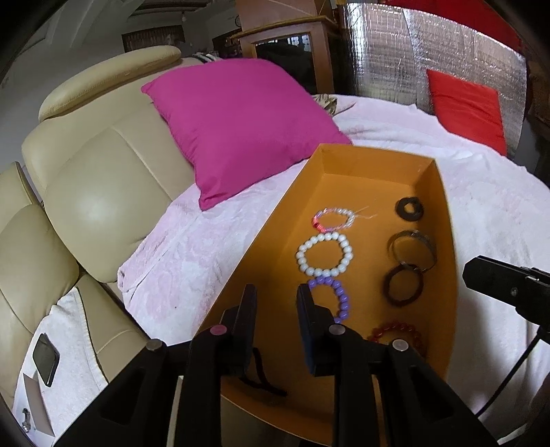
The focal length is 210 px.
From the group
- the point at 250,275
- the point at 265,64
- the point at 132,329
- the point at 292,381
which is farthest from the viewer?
the point at 265,64

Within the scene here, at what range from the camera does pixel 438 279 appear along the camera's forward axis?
175mm

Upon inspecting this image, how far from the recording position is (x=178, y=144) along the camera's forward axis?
357mm

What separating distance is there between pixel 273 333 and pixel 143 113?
1.721ft

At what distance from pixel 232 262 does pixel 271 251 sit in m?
0.065

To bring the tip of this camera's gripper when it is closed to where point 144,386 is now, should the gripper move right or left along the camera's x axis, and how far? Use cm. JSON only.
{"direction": "left", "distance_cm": 4.2}

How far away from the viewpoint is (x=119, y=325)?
26.4 centimetres

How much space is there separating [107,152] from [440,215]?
58.3 cm

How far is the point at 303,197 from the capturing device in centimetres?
30.1

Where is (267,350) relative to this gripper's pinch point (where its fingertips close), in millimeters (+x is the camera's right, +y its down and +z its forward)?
(-7, 76, 54)

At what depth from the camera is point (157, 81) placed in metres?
0.338

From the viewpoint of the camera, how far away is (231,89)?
35.9 centimetres

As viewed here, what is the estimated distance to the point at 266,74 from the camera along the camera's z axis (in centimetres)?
41.0

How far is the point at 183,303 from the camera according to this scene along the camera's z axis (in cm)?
26.0

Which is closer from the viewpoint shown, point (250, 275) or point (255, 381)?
point (255, 381)

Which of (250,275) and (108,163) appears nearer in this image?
(250,275)

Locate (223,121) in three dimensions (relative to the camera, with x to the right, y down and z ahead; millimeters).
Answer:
(-95, -214, 344)

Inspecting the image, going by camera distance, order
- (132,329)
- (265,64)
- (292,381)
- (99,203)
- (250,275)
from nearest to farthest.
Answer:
(292,381) < (250,275) < (132,329) < (99,203) < (265,64)

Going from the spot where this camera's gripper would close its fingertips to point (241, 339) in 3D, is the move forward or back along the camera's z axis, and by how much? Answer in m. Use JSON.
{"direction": "back", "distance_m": 0.054}

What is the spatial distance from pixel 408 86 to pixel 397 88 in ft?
0.193

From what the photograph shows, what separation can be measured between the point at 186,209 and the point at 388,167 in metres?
0.368

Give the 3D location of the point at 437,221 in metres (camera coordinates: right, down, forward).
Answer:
(0.210, -0.019, 0.214)

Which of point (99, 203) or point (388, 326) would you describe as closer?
point (388, 326)

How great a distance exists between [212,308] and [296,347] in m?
0.087

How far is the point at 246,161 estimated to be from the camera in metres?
0.364

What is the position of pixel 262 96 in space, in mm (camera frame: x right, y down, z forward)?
(-26, -301, 382)

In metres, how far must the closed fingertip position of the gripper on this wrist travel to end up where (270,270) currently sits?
0.113
